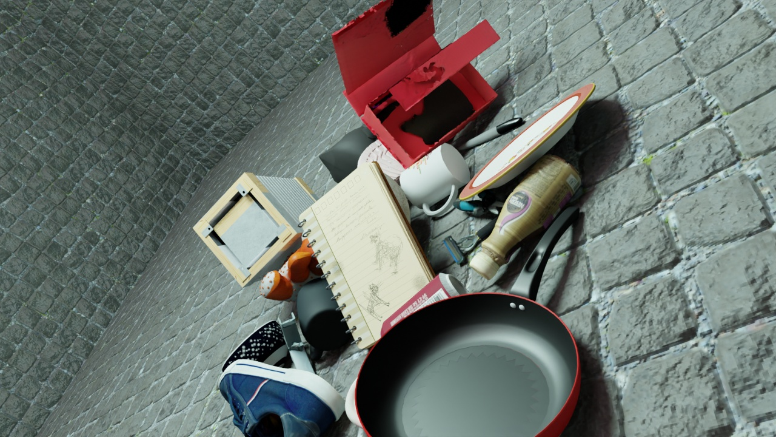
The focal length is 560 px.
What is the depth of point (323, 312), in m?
0.83
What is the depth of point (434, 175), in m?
0.87
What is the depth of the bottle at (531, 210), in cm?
67.3
